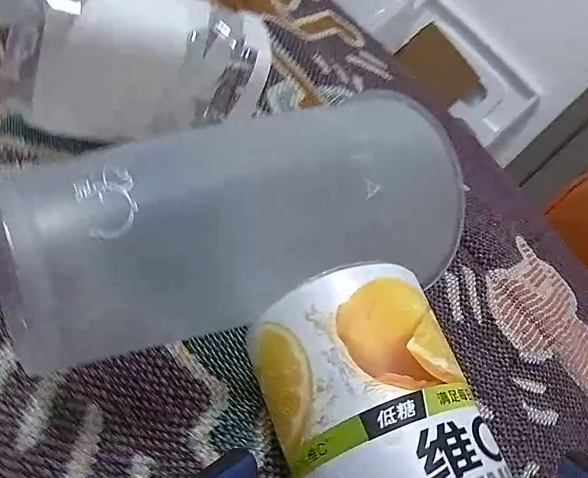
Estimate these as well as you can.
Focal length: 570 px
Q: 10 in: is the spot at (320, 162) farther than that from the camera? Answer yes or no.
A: No
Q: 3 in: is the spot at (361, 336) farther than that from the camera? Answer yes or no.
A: Yes
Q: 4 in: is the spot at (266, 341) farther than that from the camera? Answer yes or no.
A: Yes
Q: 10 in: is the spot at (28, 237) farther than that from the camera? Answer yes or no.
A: No
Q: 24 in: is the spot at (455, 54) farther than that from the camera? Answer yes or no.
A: Yes
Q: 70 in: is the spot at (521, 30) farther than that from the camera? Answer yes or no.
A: No
